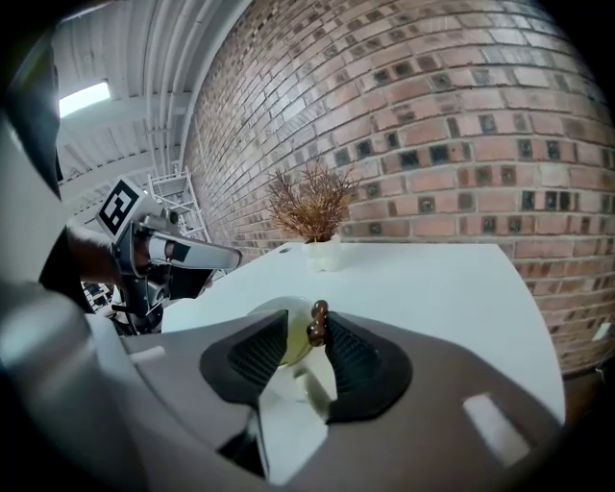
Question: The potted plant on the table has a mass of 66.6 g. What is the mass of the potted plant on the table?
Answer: The potted plant has a mass of 66.6 g.

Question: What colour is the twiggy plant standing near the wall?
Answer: Reddish brown

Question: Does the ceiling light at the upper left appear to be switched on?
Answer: Yes, the ceiling light appears bright and switched on.

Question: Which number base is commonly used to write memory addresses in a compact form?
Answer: Hexadecimal (base 16)

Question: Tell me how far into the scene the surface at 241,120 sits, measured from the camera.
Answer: 61.8 cm

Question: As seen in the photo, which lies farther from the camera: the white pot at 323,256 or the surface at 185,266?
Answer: the white pot at 323,256

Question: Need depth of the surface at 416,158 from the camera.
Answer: 28.1 cm

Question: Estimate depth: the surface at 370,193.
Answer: 39.8 cm

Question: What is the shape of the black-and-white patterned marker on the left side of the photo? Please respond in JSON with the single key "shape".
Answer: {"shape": "square"}

